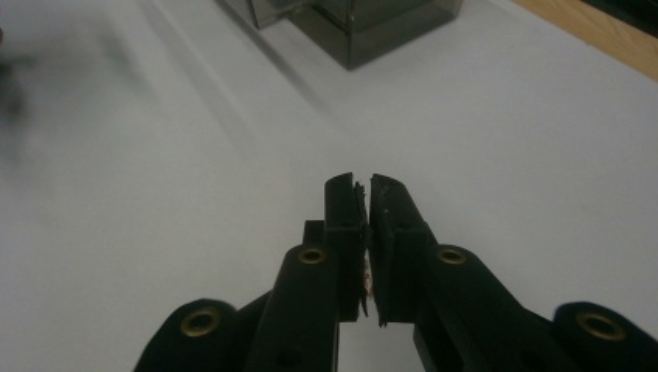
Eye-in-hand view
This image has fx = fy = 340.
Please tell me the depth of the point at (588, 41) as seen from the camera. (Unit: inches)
13.5 inches.
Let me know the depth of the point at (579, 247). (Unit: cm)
20.4 centimetres.
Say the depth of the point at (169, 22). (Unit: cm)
33.2 centimetres.
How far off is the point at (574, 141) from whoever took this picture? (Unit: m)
0.248 metres.
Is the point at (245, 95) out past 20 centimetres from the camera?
Yes.
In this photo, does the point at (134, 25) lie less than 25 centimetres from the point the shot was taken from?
No.
